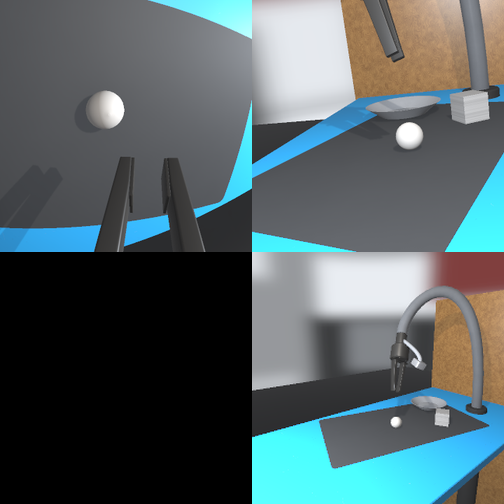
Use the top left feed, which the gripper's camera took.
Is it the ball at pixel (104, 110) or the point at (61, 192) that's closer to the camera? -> The ball at pixel (104, 110)
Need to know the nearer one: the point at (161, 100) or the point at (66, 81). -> The point at (66, 81)
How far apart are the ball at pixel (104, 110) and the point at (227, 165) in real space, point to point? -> 11.0 inches
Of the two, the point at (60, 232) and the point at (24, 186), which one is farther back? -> The point at (60, 232)
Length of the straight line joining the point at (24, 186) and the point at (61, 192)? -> 2.1 inches
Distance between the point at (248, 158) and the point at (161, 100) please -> 10.0 inches
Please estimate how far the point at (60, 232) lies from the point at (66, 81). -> 9.1 inches
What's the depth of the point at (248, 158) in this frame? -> 14.7 inches
